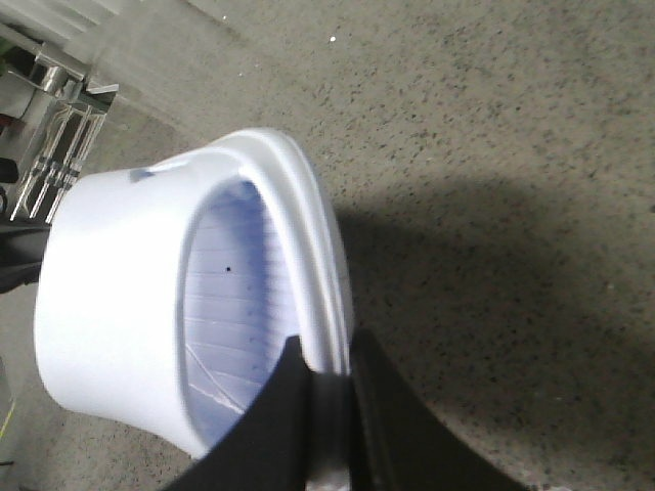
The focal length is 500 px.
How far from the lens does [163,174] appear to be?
13.3 centimetres

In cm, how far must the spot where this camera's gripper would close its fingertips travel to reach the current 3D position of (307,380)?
2.7

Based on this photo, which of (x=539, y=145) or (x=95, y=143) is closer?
(x=539, y=145)

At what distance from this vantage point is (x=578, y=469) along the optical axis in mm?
167

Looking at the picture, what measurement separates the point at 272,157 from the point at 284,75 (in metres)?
0.332

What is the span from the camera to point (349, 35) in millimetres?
370

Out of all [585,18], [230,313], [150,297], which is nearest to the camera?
[150,297]

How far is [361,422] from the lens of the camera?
0.080m

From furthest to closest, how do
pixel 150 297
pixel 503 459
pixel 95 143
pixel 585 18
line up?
pixel 95 143 → pixel 585 18 → pixel 503 459 → pixel 150 297

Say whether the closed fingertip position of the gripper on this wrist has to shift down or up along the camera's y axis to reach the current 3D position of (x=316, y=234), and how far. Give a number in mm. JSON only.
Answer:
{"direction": "up", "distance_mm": 32}

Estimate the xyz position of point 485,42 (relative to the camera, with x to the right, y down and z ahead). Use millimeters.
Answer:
(83, -103, 270)

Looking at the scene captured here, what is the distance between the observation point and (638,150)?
192 millimetres

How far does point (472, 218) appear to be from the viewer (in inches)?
9.20

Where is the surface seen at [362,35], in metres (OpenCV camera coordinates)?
(0.022, -0.142, 0.357)

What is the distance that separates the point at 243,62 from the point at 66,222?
1.252 feet

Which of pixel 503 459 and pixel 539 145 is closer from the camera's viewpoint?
pixel 503 459

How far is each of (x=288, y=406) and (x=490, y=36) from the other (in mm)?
248

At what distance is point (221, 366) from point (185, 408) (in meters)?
0.028

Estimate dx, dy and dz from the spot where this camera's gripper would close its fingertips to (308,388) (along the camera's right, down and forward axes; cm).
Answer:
(-0.5, -0.5, -2.8)

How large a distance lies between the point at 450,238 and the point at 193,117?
0.375 meters

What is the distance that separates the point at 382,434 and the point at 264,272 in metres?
0.071

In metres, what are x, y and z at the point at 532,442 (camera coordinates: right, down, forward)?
(0.072, 0.074, 0.180)

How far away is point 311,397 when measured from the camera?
85mm

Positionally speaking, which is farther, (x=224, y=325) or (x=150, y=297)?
(x=224, y=325)

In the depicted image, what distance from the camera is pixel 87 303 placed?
127mm

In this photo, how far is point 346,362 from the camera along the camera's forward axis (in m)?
0.097

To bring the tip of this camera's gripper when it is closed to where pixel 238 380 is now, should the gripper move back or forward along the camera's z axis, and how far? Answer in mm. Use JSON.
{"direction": "forward", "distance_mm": 21}
